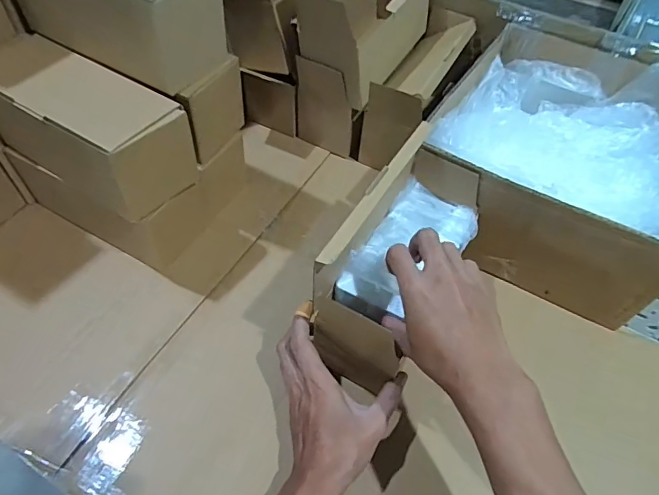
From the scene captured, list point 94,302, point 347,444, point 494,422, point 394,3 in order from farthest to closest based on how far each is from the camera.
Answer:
point 394,3
point 94,302
point 347,444
point 494,422

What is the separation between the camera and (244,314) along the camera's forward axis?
53.4 cm

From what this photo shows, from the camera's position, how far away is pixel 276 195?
2.172ft

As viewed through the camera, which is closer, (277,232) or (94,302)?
(94,302)

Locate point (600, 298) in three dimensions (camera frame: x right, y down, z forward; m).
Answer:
(0.313, 0.059, 0.522)

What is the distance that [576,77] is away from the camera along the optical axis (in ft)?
2.130

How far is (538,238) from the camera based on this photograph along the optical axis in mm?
504

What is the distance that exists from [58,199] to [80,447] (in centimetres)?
30.1

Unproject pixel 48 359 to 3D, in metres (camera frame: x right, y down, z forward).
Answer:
(-0.302, 0.120, 0.481)

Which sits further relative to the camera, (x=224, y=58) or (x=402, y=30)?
(x=402, y=30)

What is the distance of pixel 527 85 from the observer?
2.193 feet

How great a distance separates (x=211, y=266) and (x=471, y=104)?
414mm

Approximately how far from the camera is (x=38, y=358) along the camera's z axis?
18.89 inches

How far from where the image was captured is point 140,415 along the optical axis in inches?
17.94

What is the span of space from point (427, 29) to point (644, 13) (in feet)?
7.175

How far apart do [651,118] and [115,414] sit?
2.455 ft

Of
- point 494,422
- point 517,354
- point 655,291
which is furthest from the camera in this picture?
point 517,354

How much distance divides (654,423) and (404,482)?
1.164 ft

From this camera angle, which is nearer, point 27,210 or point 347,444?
point 347,444

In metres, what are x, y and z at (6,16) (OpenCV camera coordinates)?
(-0.361, -0.258, 0.498)

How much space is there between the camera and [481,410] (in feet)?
1.015

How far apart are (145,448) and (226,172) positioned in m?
0.345

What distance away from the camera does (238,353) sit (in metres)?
0.503
